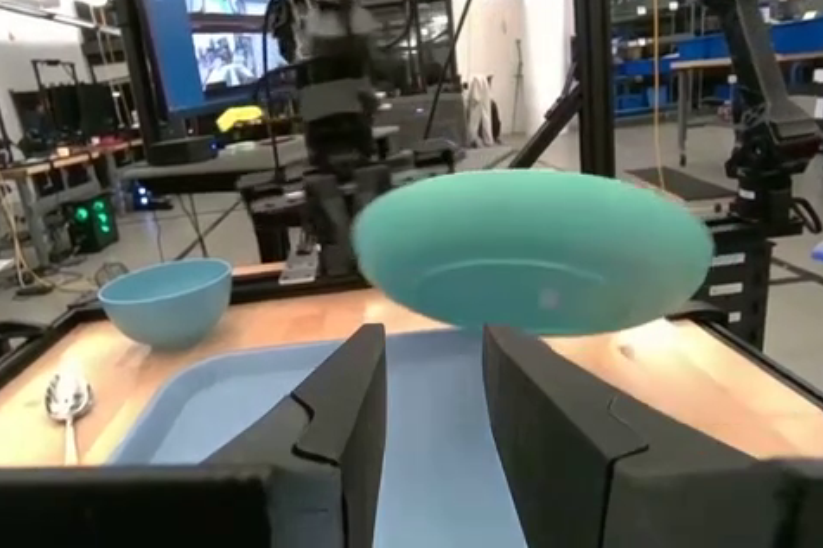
[request] Distance between end-effector fingertips and the tray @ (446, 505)? (in cm)
[reply] 28.7
